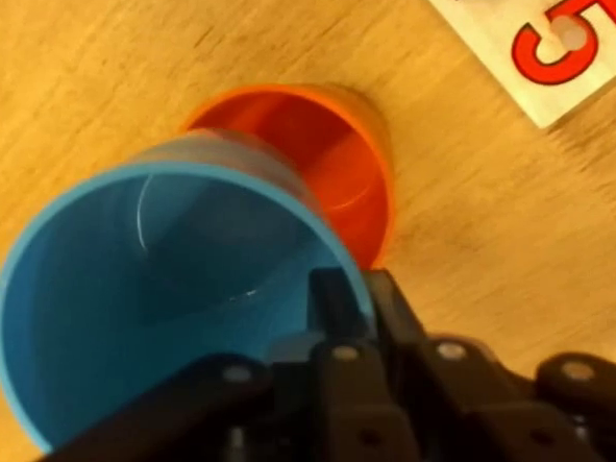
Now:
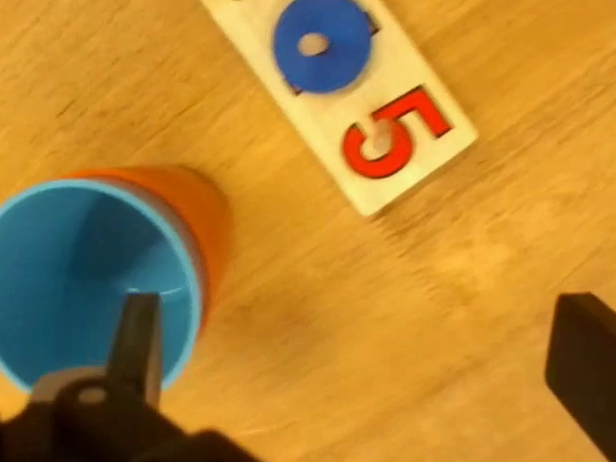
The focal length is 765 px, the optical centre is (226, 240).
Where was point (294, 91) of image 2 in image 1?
out of view
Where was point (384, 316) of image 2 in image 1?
[561, 238]
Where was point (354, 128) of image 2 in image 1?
[526, 30]
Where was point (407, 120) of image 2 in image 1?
[588, 15]
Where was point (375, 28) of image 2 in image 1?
out of view
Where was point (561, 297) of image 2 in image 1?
moved
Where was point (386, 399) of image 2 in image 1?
[564, 328]
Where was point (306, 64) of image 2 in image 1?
out of view
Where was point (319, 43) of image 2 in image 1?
out of view
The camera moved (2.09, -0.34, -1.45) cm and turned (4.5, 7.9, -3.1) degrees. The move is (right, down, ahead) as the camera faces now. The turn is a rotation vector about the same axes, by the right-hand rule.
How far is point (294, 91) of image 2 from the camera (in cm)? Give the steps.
In image 1: out of view, so can't triangulate
Estimated depth ≈ 30.2 cm
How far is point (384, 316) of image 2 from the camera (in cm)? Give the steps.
In image 1: (561, 238)
Lens distortion: small
With the camera's turn undone = (561, 238) rotated by (-4.5, -7.9, 3.1) degrees = (441, 311)
Disparity in x = 441 − 384 = 57 px
Pixels from centre = 441 − 226 = 215 px
Depth = (focal length × move right − pixels from centre × move ahead) / disparity = (765 × 2.09 − 215 × (-1.45)) / 57 = (1598.85 − (-311.75)) / 57 = 1910.6 / 57 = 33.5 cm
